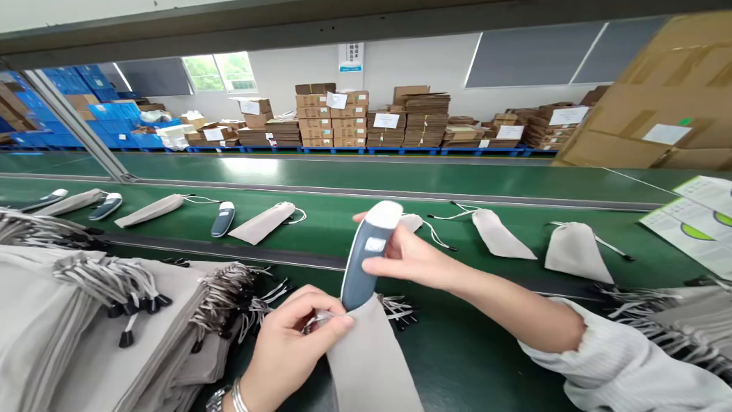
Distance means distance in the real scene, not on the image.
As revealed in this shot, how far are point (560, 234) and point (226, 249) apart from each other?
713mm

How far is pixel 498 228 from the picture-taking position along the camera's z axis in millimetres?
520

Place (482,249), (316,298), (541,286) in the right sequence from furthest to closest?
(482,249)
(541,286)
(316,298)

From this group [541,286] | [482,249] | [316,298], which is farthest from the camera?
[482,249]

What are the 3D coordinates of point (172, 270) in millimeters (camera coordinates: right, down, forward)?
(-206, 92, 205)

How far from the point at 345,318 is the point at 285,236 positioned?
351 millimetres

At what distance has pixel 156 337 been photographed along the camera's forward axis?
171mm

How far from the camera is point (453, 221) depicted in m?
0.578

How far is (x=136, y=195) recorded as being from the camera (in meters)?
0.711

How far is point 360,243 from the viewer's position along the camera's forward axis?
0.237m

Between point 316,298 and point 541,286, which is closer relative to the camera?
point 316,298

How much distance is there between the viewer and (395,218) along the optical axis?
24.3cm

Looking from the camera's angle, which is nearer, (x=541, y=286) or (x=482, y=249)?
(x=541, y=286)

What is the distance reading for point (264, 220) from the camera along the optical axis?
1.614ft

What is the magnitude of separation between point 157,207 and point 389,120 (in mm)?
3291

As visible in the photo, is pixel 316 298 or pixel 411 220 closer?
pixel 316 298

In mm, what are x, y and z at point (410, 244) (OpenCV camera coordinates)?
(45, 54, 240)

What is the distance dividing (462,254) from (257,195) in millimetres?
586

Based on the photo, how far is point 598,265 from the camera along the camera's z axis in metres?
0.438

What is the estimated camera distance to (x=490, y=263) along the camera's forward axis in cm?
45.7

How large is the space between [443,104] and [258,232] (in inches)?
130.00

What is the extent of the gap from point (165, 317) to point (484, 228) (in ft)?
1.855

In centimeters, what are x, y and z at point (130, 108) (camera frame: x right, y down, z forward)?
(-429.3, -238.5, 347.3)
